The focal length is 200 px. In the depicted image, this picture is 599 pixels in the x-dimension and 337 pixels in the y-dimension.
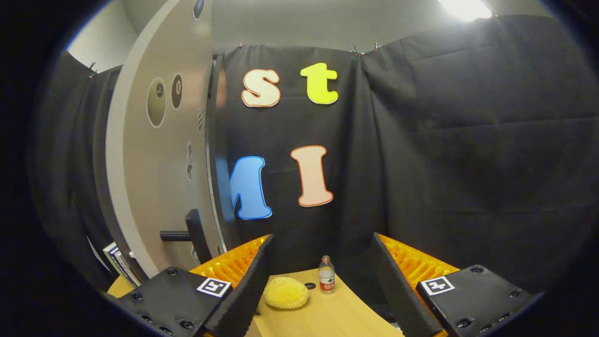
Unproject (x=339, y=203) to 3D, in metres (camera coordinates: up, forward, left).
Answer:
(-0.206, 0.977, -0.199)

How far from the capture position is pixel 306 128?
95.7 cm

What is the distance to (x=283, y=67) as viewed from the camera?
0.943m

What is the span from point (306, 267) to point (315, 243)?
0.554ft

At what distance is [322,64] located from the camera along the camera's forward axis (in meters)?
0.986

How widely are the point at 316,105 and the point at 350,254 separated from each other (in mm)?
919

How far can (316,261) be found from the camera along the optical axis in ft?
3.064

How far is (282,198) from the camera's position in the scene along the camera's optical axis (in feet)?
2.990

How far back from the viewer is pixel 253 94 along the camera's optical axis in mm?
904

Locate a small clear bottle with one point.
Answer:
[327, 275]

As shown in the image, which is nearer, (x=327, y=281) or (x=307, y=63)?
(x=327, y=281)

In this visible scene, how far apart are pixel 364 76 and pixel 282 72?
0.468 metres

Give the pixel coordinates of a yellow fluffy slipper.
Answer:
(285, 292)

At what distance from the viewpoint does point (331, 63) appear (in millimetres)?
990

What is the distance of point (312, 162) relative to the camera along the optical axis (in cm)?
95.4

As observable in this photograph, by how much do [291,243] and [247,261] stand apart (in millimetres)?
874

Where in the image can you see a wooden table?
[327, 327]

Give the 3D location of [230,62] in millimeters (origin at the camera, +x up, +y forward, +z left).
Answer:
(643, 880, 396)

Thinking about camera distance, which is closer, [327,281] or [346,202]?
[327,281]
